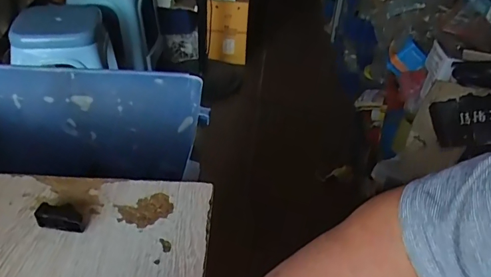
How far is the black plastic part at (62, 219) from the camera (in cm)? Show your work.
Opposite edges: (34, 213), (82, 219)
True size ≈ 5.0 cm
Size in pixels = √((82 − 34)² + (219 − 213)²) = 48 px
Focal length ≈ 430 px
Depth = focal length × true size / size in pixels = 430 × 5.0 / 48 = 44.8 cm
